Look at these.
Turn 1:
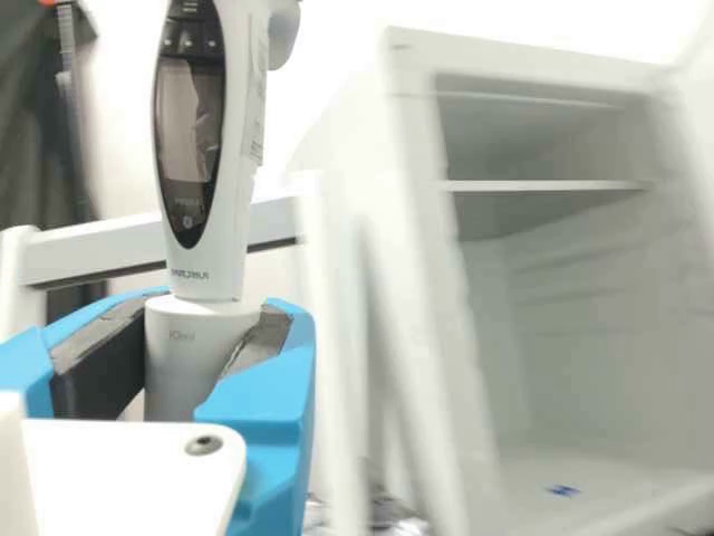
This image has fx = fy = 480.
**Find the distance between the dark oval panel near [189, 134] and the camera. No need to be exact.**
about 4 in

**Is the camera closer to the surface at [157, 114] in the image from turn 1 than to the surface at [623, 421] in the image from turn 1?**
yes

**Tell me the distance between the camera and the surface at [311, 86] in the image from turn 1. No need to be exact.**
about 47 in

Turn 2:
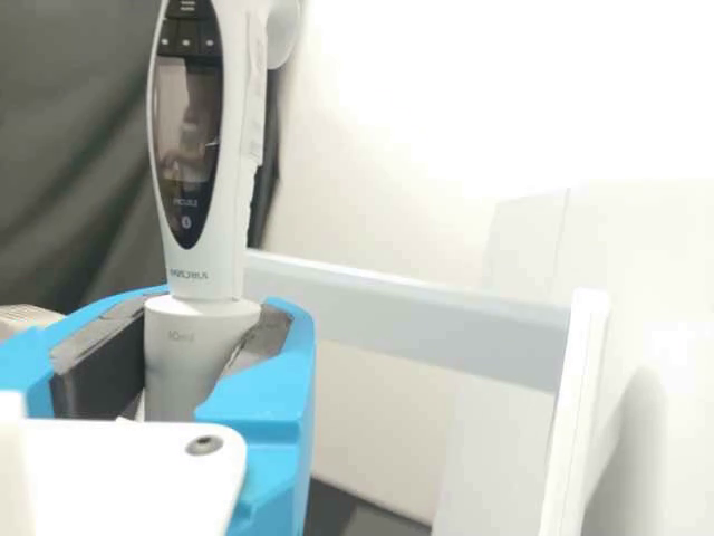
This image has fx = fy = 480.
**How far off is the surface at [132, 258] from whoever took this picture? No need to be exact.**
about 46 in

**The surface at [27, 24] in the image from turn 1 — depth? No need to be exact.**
about 50 in

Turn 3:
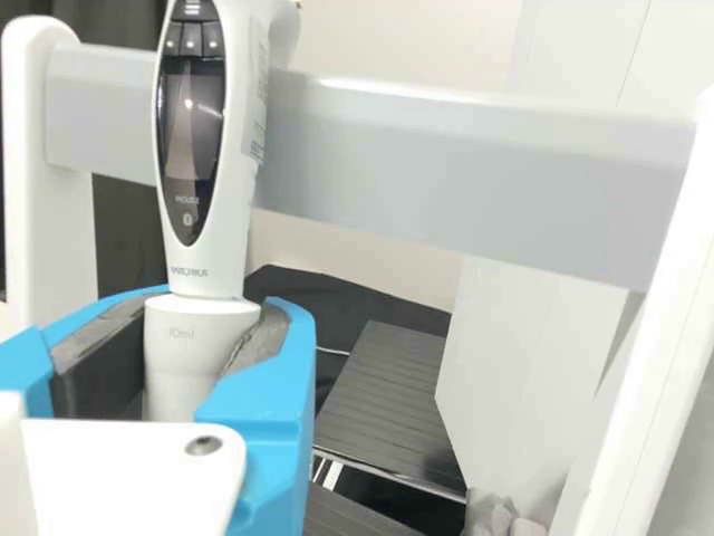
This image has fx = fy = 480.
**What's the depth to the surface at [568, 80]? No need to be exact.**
about 11 in

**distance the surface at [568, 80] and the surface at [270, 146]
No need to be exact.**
about 8 in

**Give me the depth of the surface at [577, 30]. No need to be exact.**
about 11 in

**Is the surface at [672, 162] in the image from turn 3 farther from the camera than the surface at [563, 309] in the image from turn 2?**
no

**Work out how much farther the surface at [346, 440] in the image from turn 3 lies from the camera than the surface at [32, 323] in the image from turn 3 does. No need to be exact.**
about 11 in

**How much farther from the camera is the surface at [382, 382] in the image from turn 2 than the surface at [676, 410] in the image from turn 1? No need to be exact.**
25 in

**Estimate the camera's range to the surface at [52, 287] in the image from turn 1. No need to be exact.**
about 17 in

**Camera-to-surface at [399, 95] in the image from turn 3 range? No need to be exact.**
about 6 in

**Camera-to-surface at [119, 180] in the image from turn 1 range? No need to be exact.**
about 51 in

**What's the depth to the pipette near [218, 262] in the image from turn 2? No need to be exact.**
about 5 in

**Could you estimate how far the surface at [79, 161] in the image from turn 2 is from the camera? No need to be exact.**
about 41 in

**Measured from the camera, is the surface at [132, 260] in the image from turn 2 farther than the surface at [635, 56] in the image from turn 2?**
yes

